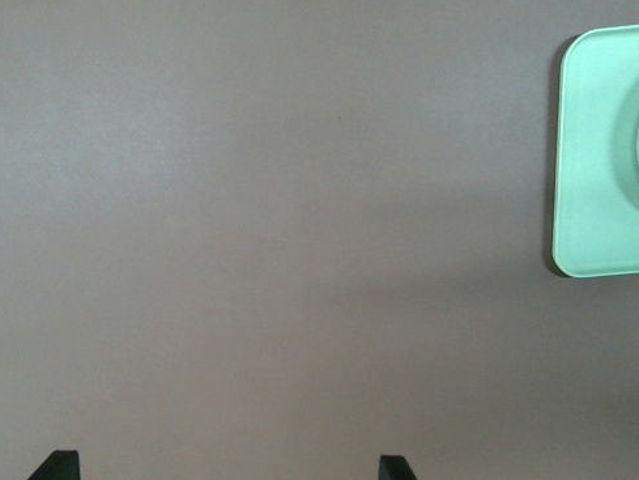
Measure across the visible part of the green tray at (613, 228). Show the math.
Physical span ≈ 26.5 cm
Edge pixels: (614, 28), (614, 274)
Span in the image = 274 − 28 = 246 px
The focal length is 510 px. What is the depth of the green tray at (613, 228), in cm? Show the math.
Distance from the camera = focal length × physical span ÷ span in the image = 510 × 26.5 ÷ 246 = 54.9 cm
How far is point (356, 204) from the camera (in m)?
0.578
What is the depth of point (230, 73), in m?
0.547
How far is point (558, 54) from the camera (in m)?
0.539
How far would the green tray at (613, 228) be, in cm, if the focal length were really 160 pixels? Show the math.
Distance from the camera = focal length × physical span ÷ span in the image = 160 × 26.5 ÷ 246 = 17.2 cm
